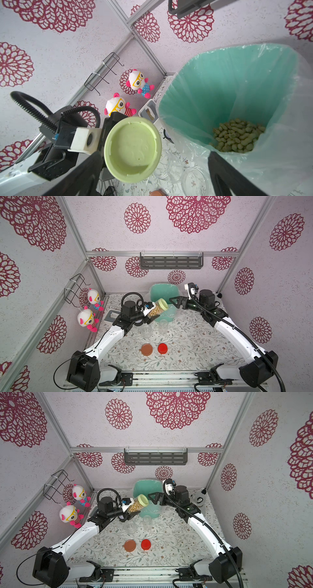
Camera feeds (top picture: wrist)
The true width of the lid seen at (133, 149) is 7.3 cm.
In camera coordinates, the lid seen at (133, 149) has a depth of 14.7 cm.
